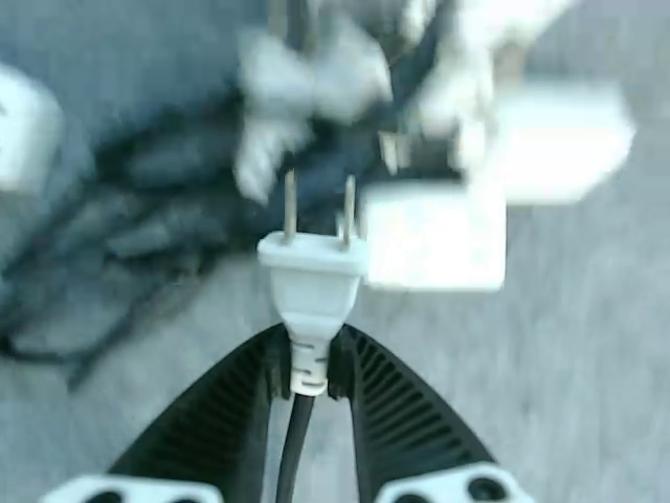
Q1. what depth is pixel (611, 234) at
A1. About 19.1cm from the camera.

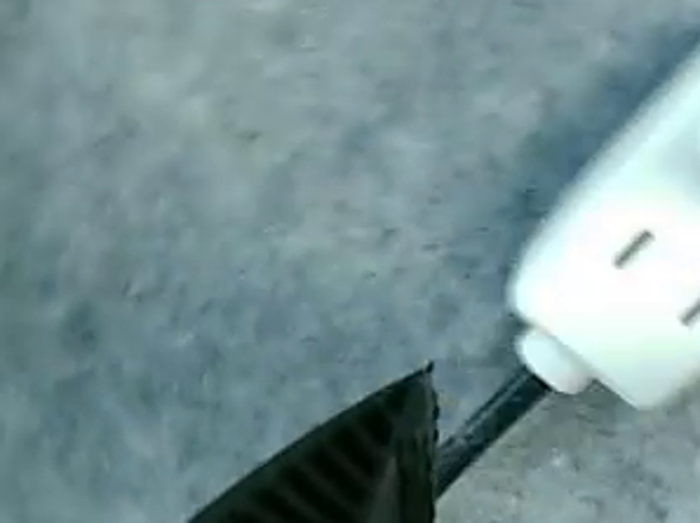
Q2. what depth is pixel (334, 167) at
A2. About 18.3cm from the camera.

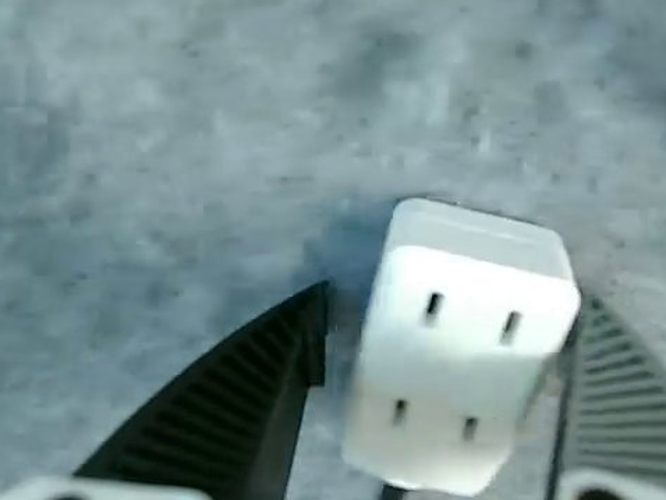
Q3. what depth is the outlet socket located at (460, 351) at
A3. About 12.7cm from the camera.

